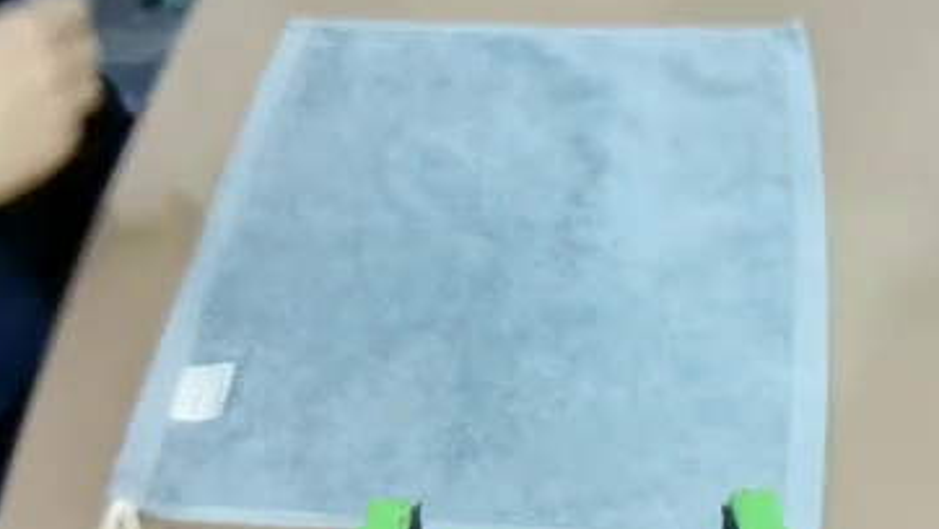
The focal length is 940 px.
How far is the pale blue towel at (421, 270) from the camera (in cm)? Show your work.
Real size ≈ 34.8 cm
Endpoints: (196, 255), (825, 299)
Size in the image = √((825 − 196)² + (299 − 255)²) = 631 px
Depth = focal length × real size / size in the image = 940 × 34.8 / 631 = 51.8 cm
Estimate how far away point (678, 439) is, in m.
0.438
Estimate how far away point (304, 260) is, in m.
0.503
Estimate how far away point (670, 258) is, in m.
0.491
